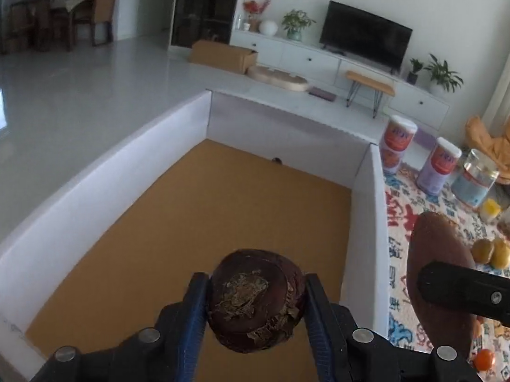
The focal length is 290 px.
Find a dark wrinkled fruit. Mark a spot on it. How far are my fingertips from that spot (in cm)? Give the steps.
Where the fingertips would meet: pixel (252, 281), depth ≈ 13.1 cm
Dark wrinkled fruit: pixel (255, 305), depth ≈ 9.4 cm
Ahead = object depth - fingertip depth = 9.4 - 13.1 = -3.7 cm
Right of the fingertips ≈ 0.1 cm
Down from the fingertips ≈ -0.1 cm
Total distance = √(ahead² + right² + down²) = √((-3.7)² + 0.1² + (-0.1)²) = 3.7 cm
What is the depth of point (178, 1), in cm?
257.5
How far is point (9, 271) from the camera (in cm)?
17.1
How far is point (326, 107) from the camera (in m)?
2.302
